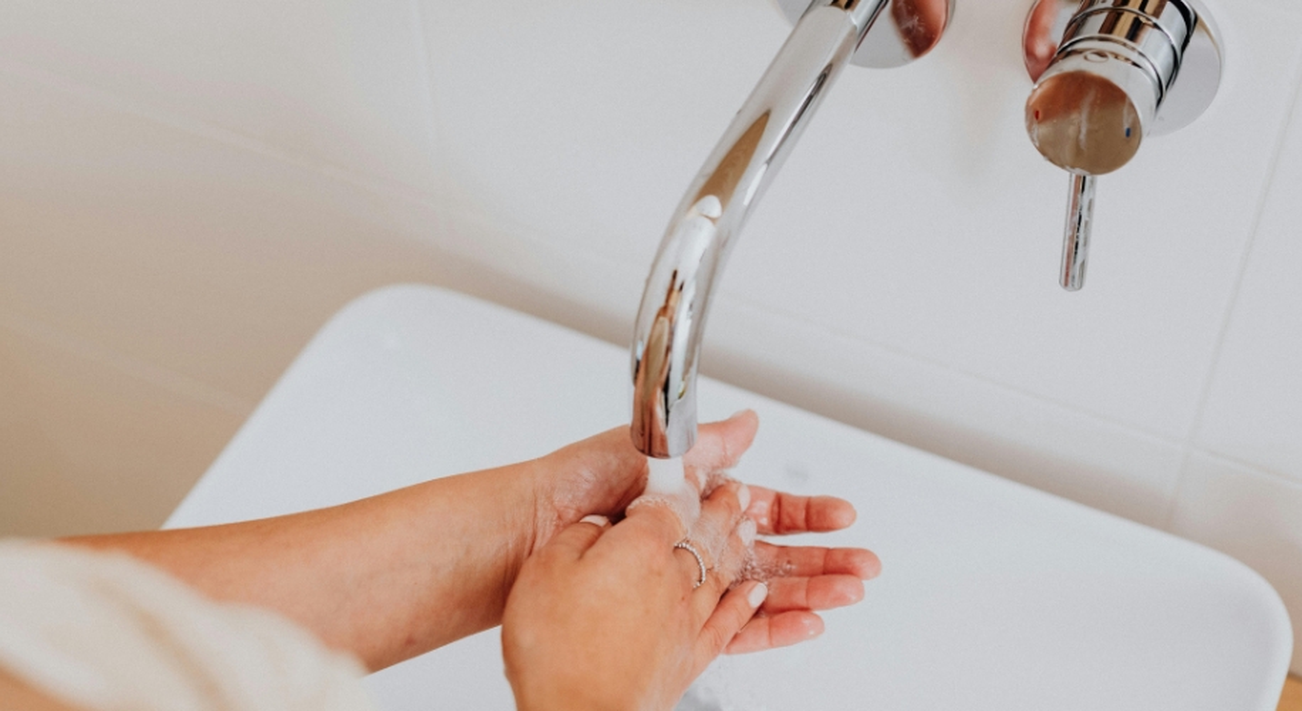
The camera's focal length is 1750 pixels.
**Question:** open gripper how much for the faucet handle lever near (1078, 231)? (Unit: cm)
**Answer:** 0.9 centimetres.

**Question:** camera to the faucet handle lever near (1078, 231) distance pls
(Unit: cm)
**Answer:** 67.0 centimetres.

